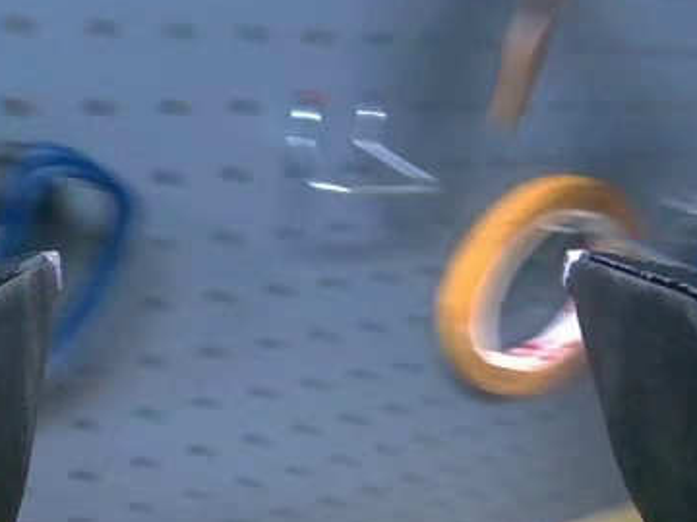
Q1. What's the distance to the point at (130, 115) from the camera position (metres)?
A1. Approximately 0.226 metres.

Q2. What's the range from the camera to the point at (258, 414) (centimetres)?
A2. Somewhere near 31.8 centimetres.

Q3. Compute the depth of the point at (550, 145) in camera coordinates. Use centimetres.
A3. It's about 32.6 centimetres away.

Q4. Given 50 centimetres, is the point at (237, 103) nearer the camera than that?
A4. Yes

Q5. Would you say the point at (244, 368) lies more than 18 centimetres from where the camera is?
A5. Yes

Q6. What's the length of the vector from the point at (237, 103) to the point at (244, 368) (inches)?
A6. approx 4.3 inches

